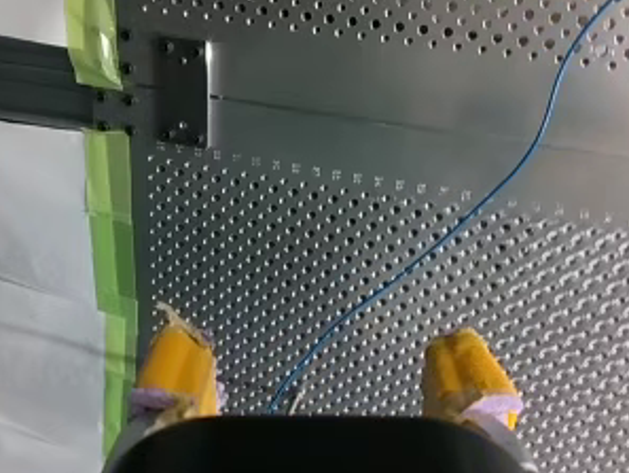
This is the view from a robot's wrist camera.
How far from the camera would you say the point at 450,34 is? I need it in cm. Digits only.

53.0

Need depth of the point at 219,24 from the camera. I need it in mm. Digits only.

572

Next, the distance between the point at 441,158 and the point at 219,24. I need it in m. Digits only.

0.230

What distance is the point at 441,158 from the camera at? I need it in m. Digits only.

0.567

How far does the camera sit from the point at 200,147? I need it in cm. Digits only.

61.9

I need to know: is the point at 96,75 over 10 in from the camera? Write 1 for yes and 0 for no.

1

